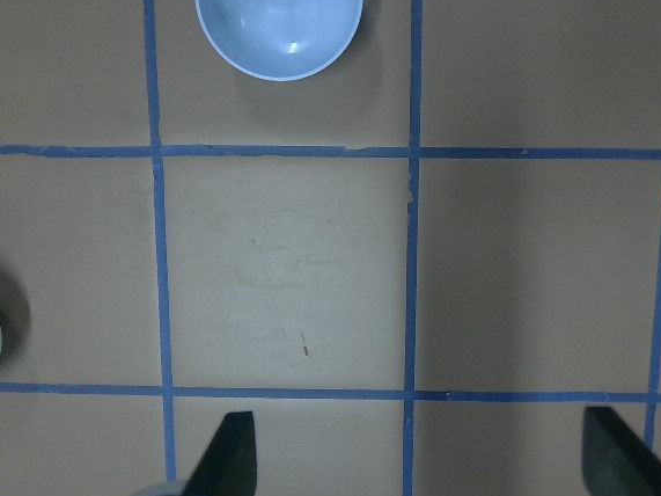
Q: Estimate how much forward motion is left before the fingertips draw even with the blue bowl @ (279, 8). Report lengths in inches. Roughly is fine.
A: 13 inches
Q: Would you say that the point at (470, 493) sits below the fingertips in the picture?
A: yes
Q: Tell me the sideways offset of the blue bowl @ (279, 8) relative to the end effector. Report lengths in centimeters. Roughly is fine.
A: 10 centimeters left
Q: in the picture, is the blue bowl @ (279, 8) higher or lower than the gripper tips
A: higher
